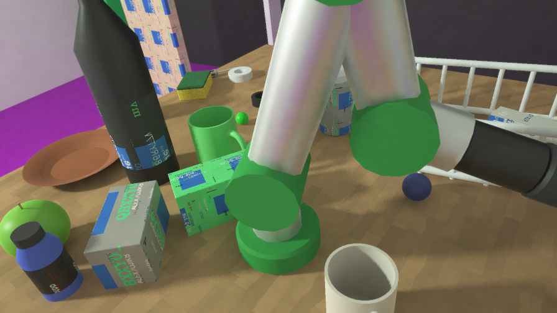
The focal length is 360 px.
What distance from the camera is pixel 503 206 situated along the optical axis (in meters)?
0.495

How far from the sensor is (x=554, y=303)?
1.234ft

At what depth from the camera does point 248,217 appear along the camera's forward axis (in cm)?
40.1

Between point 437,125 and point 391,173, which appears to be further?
point 391,173

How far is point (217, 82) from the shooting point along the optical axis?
0.956 meters

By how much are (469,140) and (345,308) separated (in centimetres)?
19.1

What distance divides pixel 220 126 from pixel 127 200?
0.559 feet

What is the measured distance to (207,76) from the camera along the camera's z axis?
0.912 m

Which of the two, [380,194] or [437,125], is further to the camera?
[380,194]

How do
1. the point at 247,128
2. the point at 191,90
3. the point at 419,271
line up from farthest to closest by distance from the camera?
the point at 191,90, the point at 247,128, the point at 419,271

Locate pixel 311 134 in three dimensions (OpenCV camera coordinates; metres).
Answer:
(0.033, -0.022, 0.355)

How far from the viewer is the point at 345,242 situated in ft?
1.545

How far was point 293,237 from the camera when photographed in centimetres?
44.1

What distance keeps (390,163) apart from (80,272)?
0.405 meters

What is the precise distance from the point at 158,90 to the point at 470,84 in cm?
236.2

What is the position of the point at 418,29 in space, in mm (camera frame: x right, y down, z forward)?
(974, -883, 2519)

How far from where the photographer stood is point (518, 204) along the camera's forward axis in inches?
19.46
